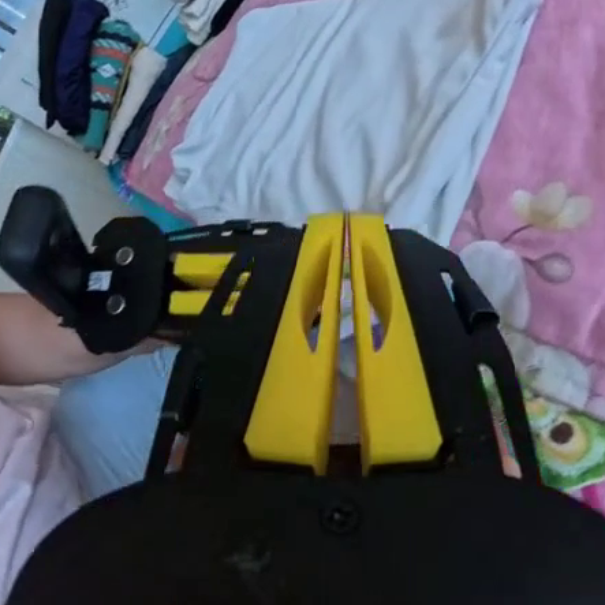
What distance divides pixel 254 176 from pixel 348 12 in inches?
8.54

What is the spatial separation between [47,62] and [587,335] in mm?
1100

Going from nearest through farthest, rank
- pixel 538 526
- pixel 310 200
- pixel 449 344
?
pixel 538 526, pixel 449 344, pixel 310 200

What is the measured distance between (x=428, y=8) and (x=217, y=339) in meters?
0.317

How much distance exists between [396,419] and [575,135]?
0.190m

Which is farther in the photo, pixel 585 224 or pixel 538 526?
pixel 585 224

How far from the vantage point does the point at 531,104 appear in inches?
6.95

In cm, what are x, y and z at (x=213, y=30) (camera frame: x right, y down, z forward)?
(-21.9, -59.8, 70.9)

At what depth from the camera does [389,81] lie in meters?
0.262

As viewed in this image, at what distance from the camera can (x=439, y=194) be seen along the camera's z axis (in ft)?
0.704

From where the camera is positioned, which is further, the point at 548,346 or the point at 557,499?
the point at 548,346

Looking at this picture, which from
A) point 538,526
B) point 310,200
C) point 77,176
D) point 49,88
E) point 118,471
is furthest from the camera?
point 77,176

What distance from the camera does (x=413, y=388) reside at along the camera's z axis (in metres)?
0.071

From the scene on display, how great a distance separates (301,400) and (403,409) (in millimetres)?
19

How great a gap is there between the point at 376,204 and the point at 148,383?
36.4 centimetres

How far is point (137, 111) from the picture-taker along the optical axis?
2.768 ft

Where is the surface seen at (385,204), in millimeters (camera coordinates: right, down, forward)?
(55, -64, 241)

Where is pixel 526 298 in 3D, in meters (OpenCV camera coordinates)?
(0.111, 0.002, 0.172)

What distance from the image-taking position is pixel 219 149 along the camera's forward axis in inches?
17.86

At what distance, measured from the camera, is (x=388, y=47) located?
10.65 inches

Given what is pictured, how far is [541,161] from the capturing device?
0.559 feet

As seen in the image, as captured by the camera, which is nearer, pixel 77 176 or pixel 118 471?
pixel 118 471

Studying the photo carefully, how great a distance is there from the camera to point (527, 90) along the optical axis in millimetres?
178
